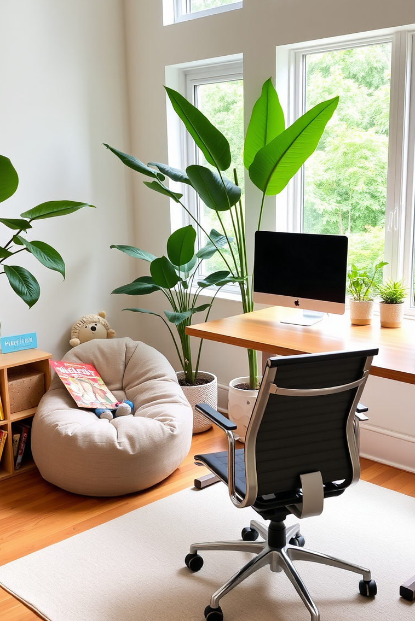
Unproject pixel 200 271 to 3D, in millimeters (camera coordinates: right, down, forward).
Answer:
(-45, -253, 4419)

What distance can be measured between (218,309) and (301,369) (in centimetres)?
213

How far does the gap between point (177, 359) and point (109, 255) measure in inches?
32.4

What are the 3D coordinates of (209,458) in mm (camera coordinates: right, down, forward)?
(9, 536, 2450)

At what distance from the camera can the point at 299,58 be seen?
143 inches

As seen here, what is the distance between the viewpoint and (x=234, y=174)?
3.82 m

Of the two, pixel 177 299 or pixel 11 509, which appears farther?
pixel 177 299

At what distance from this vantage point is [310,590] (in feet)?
7.93

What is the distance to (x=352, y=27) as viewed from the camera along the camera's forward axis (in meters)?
3.20

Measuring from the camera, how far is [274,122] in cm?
336

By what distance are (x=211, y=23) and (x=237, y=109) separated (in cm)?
50

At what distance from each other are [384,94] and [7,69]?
6.61ft

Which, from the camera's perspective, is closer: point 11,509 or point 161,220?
point 11,509

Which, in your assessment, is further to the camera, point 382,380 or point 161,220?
point 161,220

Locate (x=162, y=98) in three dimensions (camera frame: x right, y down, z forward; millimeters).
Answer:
(-279, -1328, 4195)

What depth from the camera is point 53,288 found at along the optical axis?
406 cm

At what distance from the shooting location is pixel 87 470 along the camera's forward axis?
121 inches

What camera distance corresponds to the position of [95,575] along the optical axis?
2.54 metres

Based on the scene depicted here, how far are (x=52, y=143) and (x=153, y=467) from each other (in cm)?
200

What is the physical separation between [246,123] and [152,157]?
0.81m

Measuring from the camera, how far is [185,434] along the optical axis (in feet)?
10.9
